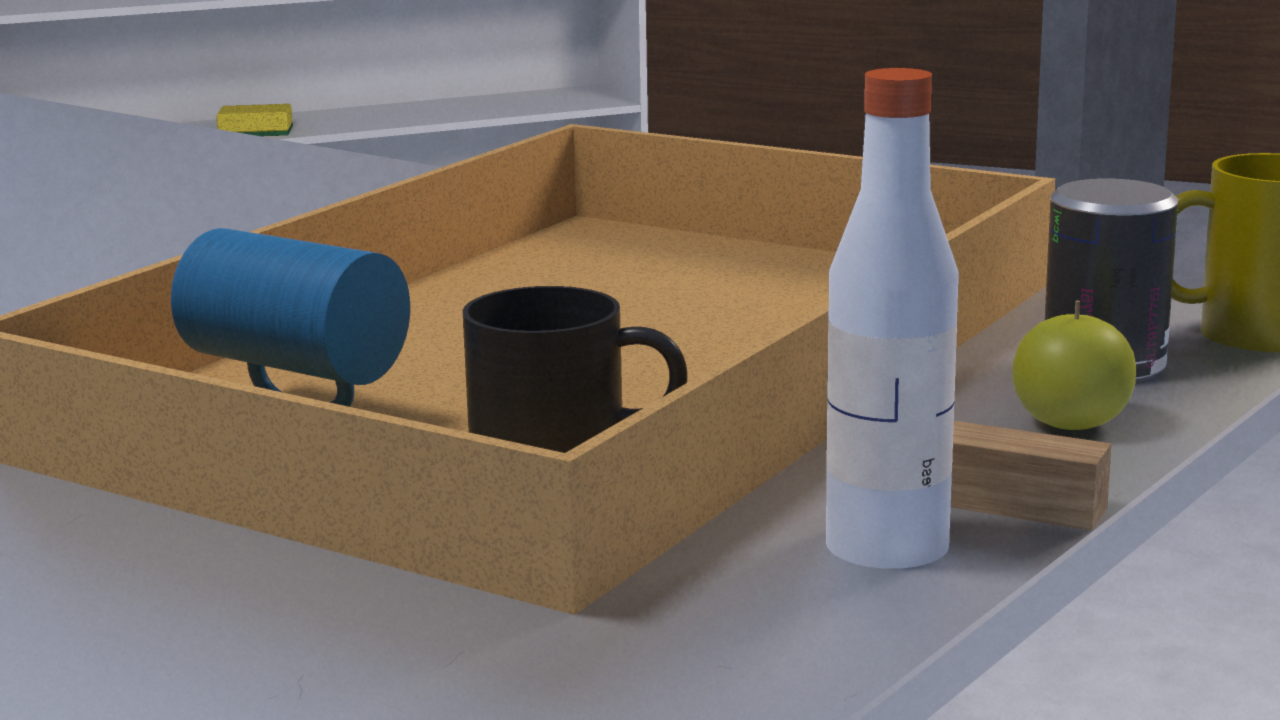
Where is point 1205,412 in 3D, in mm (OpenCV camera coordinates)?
(324, 30, 1125)

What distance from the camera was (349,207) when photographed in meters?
1.324

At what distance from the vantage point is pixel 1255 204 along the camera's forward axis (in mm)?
1200

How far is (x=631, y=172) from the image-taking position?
1.525m

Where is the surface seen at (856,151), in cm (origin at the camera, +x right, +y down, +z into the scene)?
(53.7, -51.8, 487.6)

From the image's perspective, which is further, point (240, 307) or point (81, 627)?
point (240, 307)

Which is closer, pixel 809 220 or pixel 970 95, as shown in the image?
pixel 809 220

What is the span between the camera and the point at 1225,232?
1220 mm

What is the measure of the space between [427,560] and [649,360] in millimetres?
323

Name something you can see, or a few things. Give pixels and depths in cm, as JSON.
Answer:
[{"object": "mug", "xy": [551, 367], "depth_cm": 102.6}]

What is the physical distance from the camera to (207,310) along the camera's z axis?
42.68 inches

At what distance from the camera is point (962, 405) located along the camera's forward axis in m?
1.143

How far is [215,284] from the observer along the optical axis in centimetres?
108.1

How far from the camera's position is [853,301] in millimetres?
899

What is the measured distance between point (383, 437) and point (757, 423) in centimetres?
20.5

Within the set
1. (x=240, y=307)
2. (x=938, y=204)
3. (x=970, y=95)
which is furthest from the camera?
(x=970, y=95)

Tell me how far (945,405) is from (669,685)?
0.197 m

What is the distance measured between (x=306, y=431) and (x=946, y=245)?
31.8 cm
